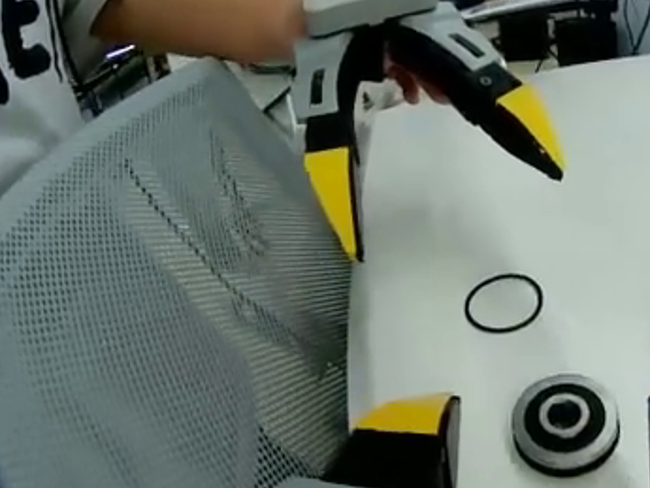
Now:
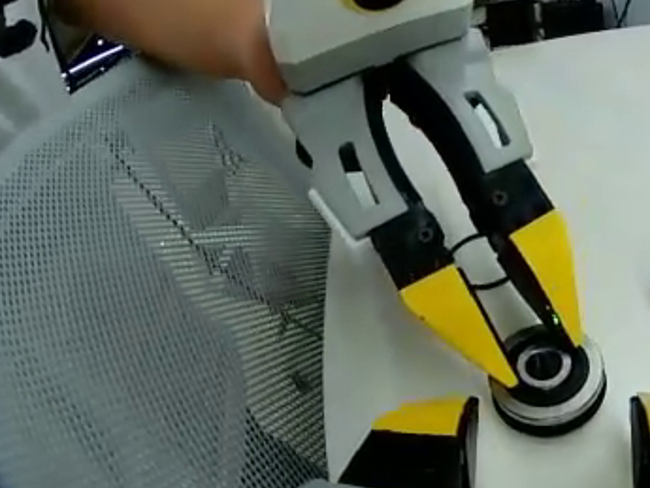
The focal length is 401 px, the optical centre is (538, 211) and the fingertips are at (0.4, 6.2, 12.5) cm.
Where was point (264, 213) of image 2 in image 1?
[285, 247]
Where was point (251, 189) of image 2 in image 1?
[271, 222]
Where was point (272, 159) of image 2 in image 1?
[290, 189]
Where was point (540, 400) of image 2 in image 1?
[560, 446]
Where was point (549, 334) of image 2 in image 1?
[568, 384]
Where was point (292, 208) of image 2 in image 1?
[313, 243]
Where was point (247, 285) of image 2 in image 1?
[271, 316]
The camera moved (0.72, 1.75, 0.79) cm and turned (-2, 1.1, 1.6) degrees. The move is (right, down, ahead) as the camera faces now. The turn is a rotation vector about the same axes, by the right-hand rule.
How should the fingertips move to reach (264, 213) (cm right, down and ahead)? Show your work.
Match in image 1: (285, 247)
Lens distortion: too large to triangulate
Estimated depth ~ 21.7 cm
Right of the camera ~ -17.8 cm
Down from the camera ~ 0.1 cm
From the fingertips = (right, down, depth) - fingertips = (-17.8, 0.1, 21.7) - (0.4, 6.2, 12.5) = (-18.2, -6.1, 9.2) cm
Would closing now pinch that exact spot? no
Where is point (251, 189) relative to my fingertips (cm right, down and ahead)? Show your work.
Match in image 1: (271, 222)
Lens distortion: too large to triangulate
Estimated depth ~ 21.4 cm
Right of the camera ~ -18.9 cm
Down from the camera ~ -1.5 cm
From the fingertips = (right, down, depth) - fingertips = (-18.9, -1.5, 21.4) - (0.4, 6.2, 12.5) = (-19.3, -7.7, 8.9) cm
Would closing now pinch that exact spot? no
